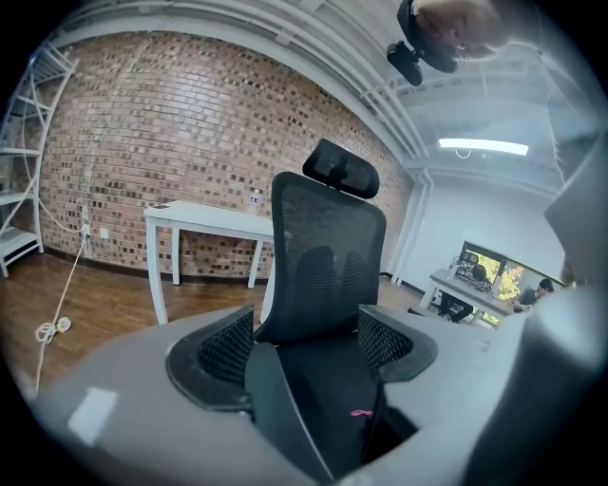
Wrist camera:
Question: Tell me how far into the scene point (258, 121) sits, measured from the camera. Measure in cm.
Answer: Estimated at 103.1 centimetres.

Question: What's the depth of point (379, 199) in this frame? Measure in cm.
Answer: 220.5 centimetres from the camera.

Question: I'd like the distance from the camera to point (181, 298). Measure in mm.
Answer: Looks like 912 millimetres.

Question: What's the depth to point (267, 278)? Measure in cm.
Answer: Maybe 153.3 centimetres.

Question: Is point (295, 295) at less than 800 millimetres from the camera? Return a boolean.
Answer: true

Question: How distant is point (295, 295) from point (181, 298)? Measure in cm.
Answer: Roughly 114.7 centimetres.

